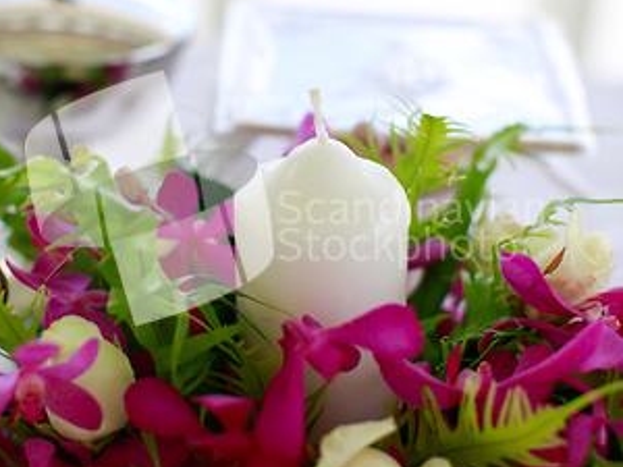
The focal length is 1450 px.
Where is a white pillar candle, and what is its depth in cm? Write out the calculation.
Position in the image: (322, 254)
Edges: (314, 92), (339, 424)
Size in the image = √((339 - 314)² + (424 - 92)²) = 333 px
Real size ≈ 12.5 cm
Distance = focal length × real size / size in the image = 1450 × 12.5 / 333 = 54.4 cm
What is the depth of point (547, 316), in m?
0.568
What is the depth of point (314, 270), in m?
0.546
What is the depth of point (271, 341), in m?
0.558
